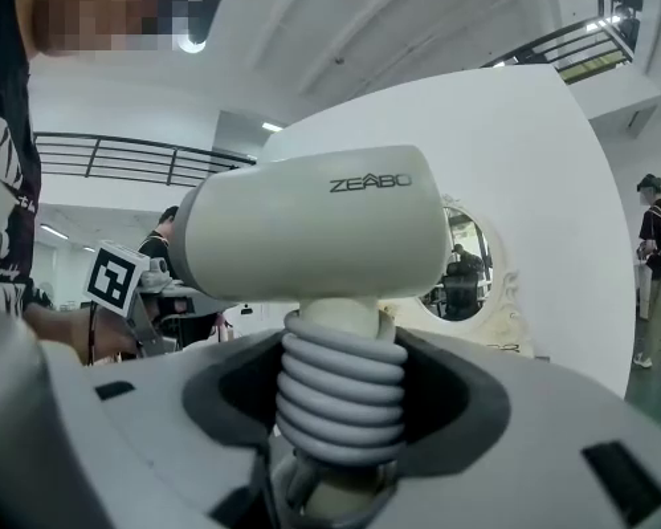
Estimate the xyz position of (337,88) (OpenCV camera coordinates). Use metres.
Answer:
(0.109, -4.546, 3.993)

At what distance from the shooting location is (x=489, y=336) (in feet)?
2.321

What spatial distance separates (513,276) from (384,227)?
913mm

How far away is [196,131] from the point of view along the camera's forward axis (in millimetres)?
3128

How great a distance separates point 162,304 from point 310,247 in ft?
0.785

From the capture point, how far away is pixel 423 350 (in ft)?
0.260

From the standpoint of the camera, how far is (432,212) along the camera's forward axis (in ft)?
0.233

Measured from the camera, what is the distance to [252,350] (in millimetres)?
85

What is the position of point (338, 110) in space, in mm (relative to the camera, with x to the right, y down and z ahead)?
(56, -1405, 1509)

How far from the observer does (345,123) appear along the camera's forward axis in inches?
56.24

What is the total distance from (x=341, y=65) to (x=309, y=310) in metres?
5.749

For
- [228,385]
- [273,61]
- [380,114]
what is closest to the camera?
[228,385]

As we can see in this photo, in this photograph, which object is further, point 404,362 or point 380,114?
point 380,114

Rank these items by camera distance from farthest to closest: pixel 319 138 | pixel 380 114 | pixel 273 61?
pixel 273 61 > pixel 319 138 > pixel 380 114

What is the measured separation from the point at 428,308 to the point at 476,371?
3.441ft

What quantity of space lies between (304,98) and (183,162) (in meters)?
3.541

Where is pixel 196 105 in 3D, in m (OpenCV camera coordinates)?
(-3.028, -3.325, 3.094)

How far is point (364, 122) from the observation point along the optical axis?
125.0cm

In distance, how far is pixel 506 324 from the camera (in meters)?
0.652

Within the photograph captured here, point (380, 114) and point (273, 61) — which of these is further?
point (273, 61)

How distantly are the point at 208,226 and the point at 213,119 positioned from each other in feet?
17.282

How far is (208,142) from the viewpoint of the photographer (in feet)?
10.868

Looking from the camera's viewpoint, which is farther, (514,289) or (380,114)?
(380,114)
